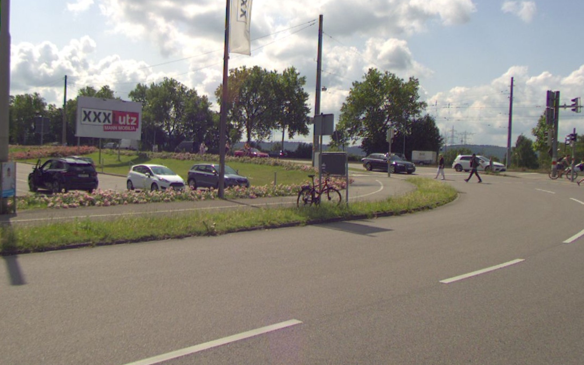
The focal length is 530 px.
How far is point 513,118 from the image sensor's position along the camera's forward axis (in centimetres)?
7712

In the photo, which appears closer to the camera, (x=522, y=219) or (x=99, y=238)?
(x=99, y=238)

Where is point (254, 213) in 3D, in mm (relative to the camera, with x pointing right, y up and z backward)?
(-989, -783, -13942)

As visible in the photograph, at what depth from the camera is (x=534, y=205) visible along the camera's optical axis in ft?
68.2

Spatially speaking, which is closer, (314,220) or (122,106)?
(314,220)

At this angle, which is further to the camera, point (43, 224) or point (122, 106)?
point (122, 106)

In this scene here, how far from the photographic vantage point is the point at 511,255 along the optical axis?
9983 millimetres

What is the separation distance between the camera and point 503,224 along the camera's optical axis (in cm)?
1499

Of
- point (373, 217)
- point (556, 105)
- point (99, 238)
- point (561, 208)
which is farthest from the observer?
point (556, 105)

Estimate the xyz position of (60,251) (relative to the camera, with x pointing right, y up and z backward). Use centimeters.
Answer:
(-397, -115, -876)

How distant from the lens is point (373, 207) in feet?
55.2

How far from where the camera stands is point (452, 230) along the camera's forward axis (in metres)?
13.4

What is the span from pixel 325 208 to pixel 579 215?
316 inches

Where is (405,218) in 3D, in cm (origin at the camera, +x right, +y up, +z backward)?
(319, -99, -1612)

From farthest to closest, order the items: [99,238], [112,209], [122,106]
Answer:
[122,106] > [112,209] > [99,238]

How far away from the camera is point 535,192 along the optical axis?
27022 millimetres

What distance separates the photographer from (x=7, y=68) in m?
12.4

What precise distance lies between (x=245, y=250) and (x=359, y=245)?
244cm

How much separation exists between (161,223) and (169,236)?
61 centimetres

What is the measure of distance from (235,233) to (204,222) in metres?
0.73

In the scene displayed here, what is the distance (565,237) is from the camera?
1270 centimetres

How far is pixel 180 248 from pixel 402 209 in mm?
9988

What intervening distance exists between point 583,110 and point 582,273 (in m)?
42.7
